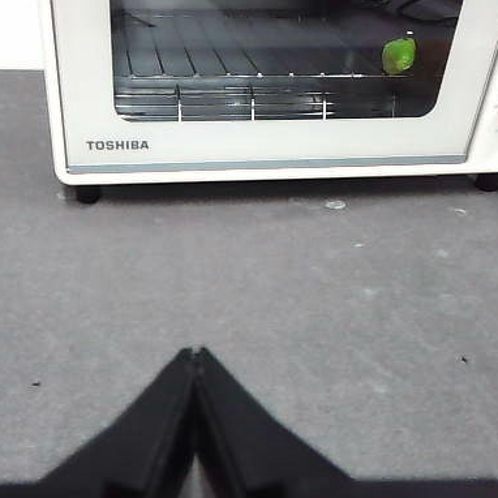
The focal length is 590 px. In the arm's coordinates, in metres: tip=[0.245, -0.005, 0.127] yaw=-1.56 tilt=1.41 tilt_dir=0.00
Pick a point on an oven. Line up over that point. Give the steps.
Oven: pixel (437, 72)
Going straight down, the gripper lands: below the image
Offset right in the image ~ 0.166 m
Offset up in the image ~ 0.318 m
Image right, in the arm's axes = (cos(yaw), sin(yaw)) = (cos(-1.56), sin(-1.56)) = (0.011, -1.000)
Image up, in the arm's axes = (-sin(yaw), cos(yaw)) = (1.000, 0.011)
Move = offset right * image right + offset up * image up = 0.166 * (0.011, -1.000) + 0.318 * (1.000, 0.011) = (0.320, -0.163) m
Target = tip + move = (0.245, -0.005) + (0.320, -0.163) = (0.565, -0.168) m
Distance to move = sqrt(0.320**2 + (-0.163)**2) = 0.359 m
Lined up already (within 0.02 m)? 0.359 >= 0.02, so no
